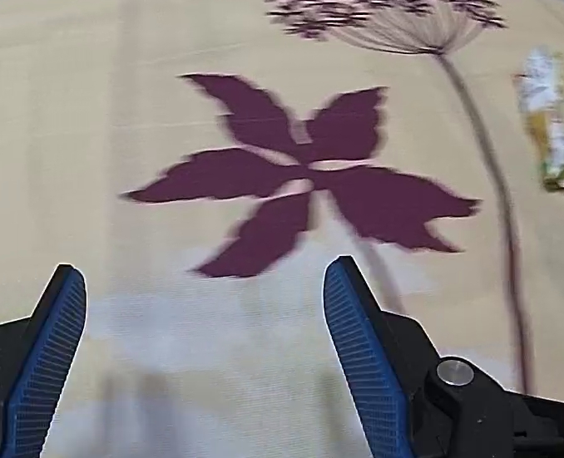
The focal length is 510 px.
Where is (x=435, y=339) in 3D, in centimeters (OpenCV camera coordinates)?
(5.2, 3.8, 16.4)

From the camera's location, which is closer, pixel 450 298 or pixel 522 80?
pixel 450 298

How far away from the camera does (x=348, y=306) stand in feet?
0.341

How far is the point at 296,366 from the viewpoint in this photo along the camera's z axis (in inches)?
6.11

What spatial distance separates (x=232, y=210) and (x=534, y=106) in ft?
0.532

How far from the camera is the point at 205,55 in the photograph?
0.823 feet

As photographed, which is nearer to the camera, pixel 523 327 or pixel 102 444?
pixel 102 444

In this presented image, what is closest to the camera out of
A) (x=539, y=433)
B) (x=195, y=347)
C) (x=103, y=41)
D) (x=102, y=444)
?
(x=539, y=433)

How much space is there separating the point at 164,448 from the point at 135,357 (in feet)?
0.102

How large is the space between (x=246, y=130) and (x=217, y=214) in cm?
4.9

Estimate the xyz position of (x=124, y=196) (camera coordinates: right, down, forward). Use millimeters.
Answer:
(-60, -12, 189)

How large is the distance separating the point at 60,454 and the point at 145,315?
0.053 metres

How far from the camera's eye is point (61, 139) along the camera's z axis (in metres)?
0.204

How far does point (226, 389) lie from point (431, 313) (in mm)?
73

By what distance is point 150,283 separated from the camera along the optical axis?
0.167 meters

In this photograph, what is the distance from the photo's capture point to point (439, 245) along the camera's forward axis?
188 mm

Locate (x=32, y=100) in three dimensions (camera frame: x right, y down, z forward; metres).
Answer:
(-0.119, -0.060, 0.218)

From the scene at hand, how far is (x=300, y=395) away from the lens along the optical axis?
149mm

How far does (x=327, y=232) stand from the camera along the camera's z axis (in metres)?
0.188

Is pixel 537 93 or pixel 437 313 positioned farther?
pixel 537 93

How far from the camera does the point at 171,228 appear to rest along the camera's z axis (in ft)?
0.597

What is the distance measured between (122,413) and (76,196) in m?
0.089

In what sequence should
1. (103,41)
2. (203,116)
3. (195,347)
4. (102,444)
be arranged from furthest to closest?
(103,41) → (203,116) → (195,347) → (102,444)
